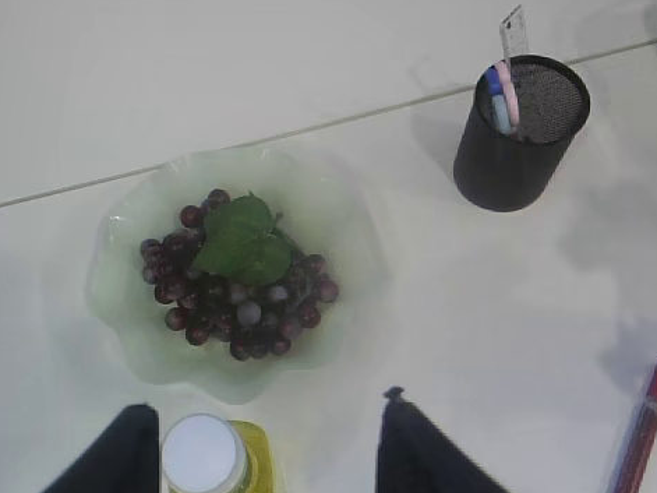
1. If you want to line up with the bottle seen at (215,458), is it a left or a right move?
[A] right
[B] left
B
